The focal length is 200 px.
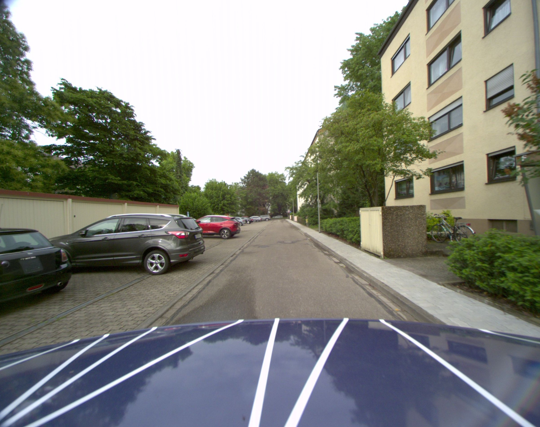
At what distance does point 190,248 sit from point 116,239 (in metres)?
1.87

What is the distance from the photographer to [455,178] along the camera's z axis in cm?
927

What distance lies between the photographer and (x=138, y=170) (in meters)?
17.1

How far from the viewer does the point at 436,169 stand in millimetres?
9764

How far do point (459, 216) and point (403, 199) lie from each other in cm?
413

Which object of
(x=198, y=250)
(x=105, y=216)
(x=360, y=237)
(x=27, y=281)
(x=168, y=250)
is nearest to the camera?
(x=27, y=281)

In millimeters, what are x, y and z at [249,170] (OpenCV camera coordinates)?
(-6355, -13594, 65856)

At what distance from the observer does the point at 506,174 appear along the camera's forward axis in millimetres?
9848

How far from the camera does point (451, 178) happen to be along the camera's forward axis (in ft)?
29.6

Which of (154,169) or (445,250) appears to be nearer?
(445,250)

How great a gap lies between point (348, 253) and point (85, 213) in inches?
429

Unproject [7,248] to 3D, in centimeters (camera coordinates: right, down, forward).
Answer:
(-537, 71, 438)

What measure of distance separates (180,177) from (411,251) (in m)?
45.4

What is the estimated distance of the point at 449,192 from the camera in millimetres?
9180

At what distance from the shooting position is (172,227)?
5888mm

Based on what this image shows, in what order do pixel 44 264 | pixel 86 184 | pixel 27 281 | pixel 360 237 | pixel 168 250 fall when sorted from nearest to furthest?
pixel 27 281 < pixel 44 264 < pixel 168 250 < pixel 360 237 < pixel 86 184

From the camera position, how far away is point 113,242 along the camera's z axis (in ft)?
18.5

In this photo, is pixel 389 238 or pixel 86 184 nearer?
pixel 389 238

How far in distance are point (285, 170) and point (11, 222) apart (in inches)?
865

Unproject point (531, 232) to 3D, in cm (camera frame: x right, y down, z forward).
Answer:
(788, 56, 583)

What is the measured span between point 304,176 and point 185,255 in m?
16.2

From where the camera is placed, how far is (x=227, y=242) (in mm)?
12991

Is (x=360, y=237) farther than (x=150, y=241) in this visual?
Yes
